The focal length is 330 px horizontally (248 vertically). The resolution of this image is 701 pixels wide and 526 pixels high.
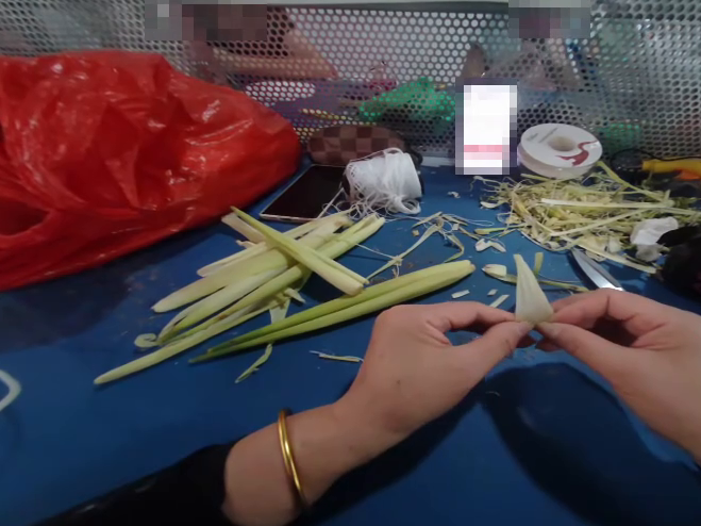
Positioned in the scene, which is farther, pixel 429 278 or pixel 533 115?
pixel 533 115

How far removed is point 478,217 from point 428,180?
0.423 feet

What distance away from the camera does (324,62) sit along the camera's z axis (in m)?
0.958

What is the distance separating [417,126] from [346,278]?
0.402 metres

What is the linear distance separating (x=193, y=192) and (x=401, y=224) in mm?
222

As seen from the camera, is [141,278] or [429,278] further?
[141,278]

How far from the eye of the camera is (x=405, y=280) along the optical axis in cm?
31.3

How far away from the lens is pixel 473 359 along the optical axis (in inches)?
6.51

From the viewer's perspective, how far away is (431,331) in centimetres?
17.5

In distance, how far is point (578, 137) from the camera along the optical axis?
0.394 meters

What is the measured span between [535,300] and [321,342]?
186 mm

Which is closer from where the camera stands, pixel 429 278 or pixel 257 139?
pixel 429 278

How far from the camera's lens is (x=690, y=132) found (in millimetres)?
341

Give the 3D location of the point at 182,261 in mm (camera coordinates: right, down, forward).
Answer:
(-176, -2, 431)

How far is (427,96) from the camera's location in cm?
54.0

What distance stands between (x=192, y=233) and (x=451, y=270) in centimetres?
32.7

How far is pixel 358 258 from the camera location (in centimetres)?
38.2

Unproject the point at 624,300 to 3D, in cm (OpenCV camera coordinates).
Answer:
(15.3, 2.9, 15.3)

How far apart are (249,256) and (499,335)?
0.920ft

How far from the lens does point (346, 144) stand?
50.8cm

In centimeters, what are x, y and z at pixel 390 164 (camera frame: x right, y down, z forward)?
(5.0, -15.9, 40.3)
